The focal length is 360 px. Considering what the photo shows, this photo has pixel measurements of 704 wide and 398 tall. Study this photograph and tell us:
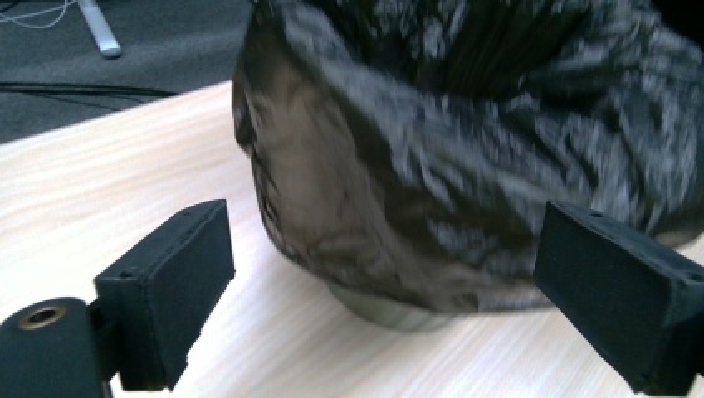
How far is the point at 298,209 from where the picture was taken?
183mm

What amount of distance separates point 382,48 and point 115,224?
0.255 meters

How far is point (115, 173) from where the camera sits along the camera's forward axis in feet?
1.077

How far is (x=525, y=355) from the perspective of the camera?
11.22 inches

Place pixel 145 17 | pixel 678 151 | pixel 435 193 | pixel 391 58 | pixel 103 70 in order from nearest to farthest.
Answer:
pixel 435 193
pixel 678 151
pixel 391 58
pixel 103 70
pixel 145 17

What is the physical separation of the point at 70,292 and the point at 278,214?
186mm

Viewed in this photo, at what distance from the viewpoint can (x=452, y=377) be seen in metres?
0.266

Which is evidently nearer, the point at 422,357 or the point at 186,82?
the point at 422,357

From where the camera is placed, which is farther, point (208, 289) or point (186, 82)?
point (186, 82)

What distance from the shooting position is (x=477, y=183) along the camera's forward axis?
0.141m

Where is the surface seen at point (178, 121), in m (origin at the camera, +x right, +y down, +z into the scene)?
(-0.184, -0.082, 0.380)

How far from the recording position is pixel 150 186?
1.069 feet

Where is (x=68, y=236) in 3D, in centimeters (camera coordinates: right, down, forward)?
(-22.6, 3.0, 28.5)

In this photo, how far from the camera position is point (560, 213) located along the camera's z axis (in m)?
0.086

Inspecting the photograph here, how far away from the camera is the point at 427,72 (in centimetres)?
25.7

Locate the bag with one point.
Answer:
[464,156]

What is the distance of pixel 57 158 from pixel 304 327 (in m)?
0.276

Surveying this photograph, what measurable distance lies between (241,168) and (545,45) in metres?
0.276
